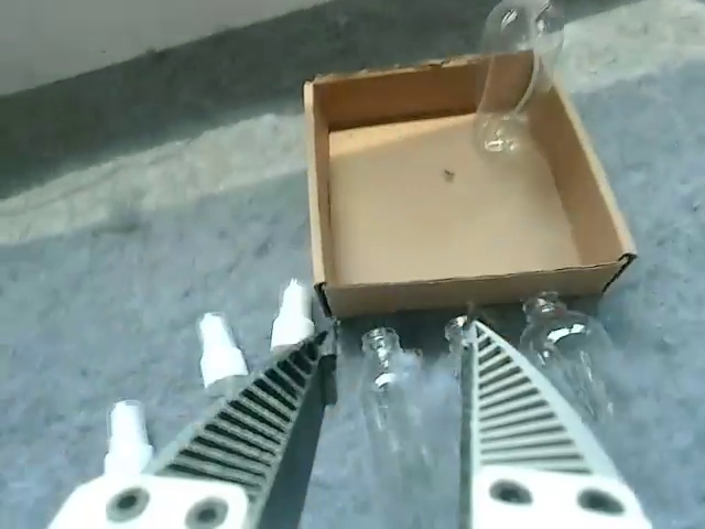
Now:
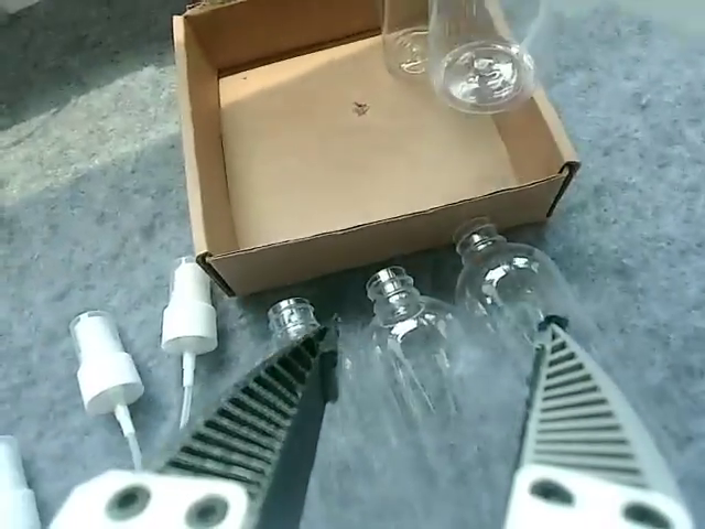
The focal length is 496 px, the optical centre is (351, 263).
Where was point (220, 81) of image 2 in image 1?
[330, 135]
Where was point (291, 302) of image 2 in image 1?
[382, 331]
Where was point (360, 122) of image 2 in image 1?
[447, 188]
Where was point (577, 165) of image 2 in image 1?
[635, 256]
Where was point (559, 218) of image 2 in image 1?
[613, 293]
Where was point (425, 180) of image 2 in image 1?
[500, 244]
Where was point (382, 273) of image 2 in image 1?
[460, 319]
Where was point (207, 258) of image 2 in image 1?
[323, 287]
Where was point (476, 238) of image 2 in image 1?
[541, 302]
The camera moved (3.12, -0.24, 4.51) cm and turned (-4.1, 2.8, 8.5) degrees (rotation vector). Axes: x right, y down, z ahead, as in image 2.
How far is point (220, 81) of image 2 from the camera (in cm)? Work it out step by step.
Match in image 1: (330, 135)
Lens distortion: small
With the camera's turn undone = (330, 135) rotated by (4.1, -2.8, -8.5) degrees = (283, 102)
Disparity in x = 283 - 220 = 63 px
Pixels from centre = 283 - 351 = -68 px
Depth = (focal length × move right - pixels from centre × move ahead) / disparity = (496 × 3.12 - (-68) × 4.51) / 63 = (1547.52 - (-306.68)) / 63 = 1854.2 / 63 = 29.4 cm
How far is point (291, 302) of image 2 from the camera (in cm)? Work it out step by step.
Match in image 1: (382, 331)
Lens distortion: small
With the camera's turn undone = (382, 331) rotated by (4.1, -2.8, -8.5) degrees = (365, 292)
Disparity in x = 365 - 291 = 74 px
Pixels from centre = 365 - 351 = 14 px
Depth = (focal length × move right - pixels from centre × move ahead) / disparity = (496 × 3.12 - 14 × 4.51) / 74 = (1547.52 - 63.14) / 74 = 1484.38 / 74 = 20.1 cm
